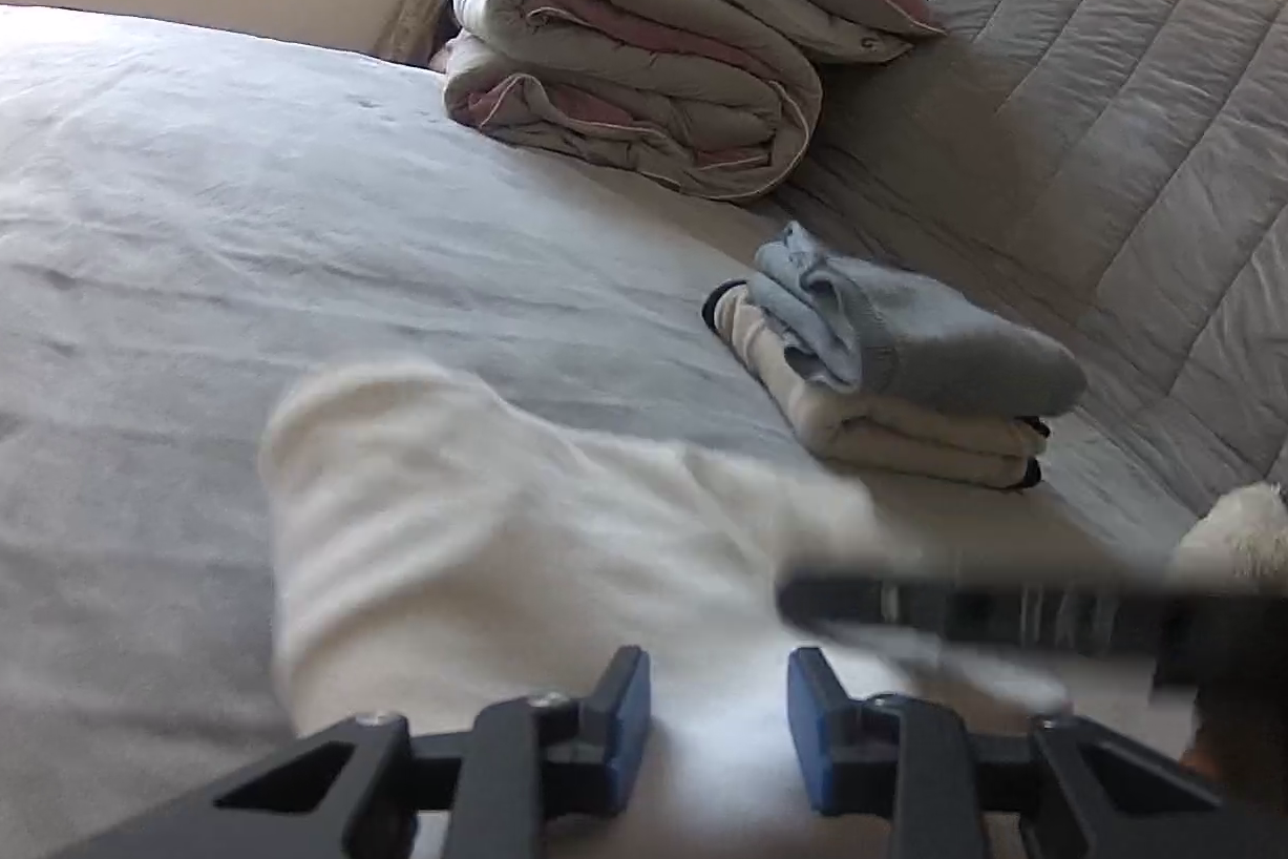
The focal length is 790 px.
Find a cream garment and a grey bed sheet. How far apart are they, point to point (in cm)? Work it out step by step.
Cream garment: pixel (862, 430), depth ≈ 43.4 cm
Grey bed sheet: pixel (139, 226), depth ≈ 31.2 cm
Difference in the image plane ≈ 39.6 cm
Depth difference = 43.4 - 31.2 = 12.2 cm
Total distance = √(difference in the image plane² + depth difference²) = √(39.6² + 12.2²) = 41.4 cm
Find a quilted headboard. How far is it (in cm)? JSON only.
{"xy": [1159, 154], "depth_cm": 74.9}
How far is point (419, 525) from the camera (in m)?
0.160
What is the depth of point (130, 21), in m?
0.811
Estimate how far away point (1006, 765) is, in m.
0.089
